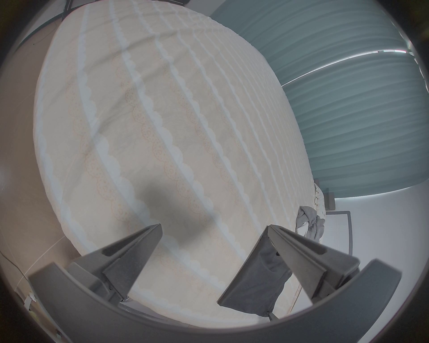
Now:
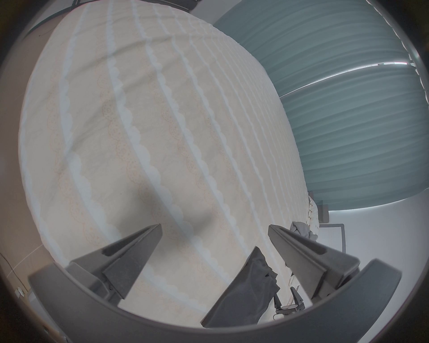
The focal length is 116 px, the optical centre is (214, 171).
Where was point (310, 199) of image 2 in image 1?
[316, 187]
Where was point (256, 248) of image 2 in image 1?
[268, 227]
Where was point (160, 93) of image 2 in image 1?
[175, 82]
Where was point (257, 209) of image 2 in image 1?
[267, 190]
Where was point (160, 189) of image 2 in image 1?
[183, 166]
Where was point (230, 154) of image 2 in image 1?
[240, 137]
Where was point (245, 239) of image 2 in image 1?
[258, 217]
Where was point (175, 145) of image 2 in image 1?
[193, 128]
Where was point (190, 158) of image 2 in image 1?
[206, 140]
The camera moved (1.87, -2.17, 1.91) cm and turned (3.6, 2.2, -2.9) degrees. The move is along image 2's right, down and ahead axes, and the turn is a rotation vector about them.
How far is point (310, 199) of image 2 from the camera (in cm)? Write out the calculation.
Same point in image 1: (316, 187)
Lens distortion: too large to triangulate
Estimated depth ≈ 109.5 cm
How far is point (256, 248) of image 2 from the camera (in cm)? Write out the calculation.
Same point in image 1: (268, 227)
Lens distortion: too large to triangulate
Estimated depth ≈ 25.1 cm
